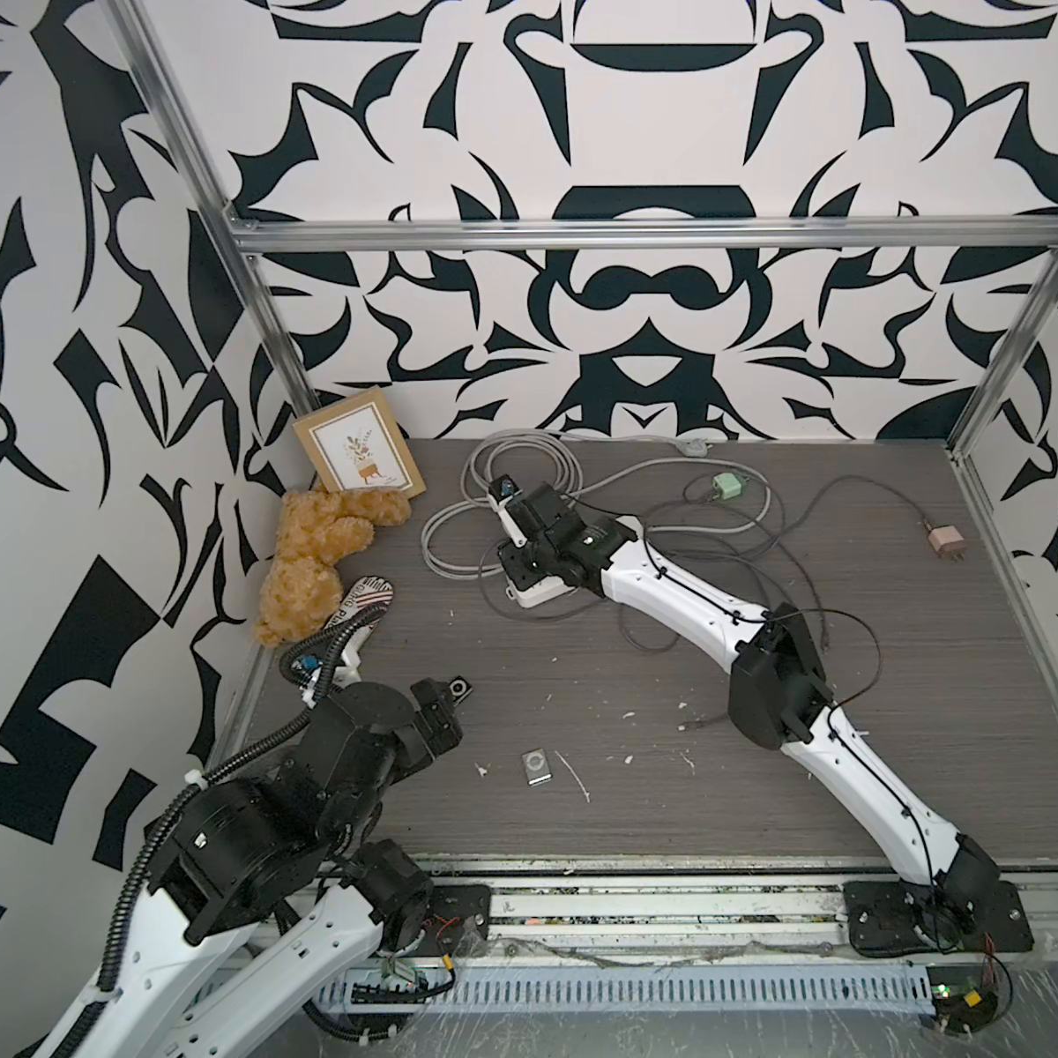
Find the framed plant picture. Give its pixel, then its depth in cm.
(355, 445), 106.7 cm
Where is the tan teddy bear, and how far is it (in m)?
(302, 584), 0.936 m
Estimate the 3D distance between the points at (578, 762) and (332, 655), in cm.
47.8
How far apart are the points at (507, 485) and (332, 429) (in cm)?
35.7
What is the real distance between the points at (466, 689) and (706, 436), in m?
0.617
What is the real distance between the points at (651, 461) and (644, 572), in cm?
52.0
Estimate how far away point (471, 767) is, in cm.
86.8
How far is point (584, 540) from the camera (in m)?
0.746
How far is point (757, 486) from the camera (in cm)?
116.3
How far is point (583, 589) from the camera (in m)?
0.748
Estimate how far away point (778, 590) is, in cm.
102.3
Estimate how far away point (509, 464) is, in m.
1.198
